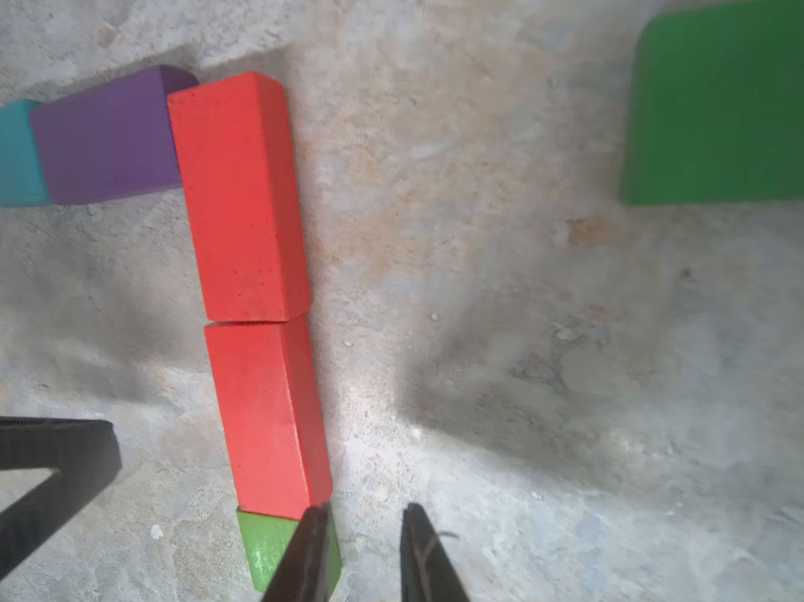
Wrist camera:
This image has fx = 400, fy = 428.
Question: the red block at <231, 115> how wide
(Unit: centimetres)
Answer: 3.2 centimetres

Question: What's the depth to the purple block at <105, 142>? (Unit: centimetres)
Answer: 12.2 centimetres

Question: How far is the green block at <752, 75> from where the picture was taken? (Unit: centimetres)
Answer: 6.5 centimetres

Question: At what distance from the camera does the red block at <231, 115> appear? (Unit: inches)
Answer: 4.1 inches

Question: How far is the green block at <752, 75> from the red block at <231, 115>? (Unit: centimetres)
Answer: 10.6 centimetres

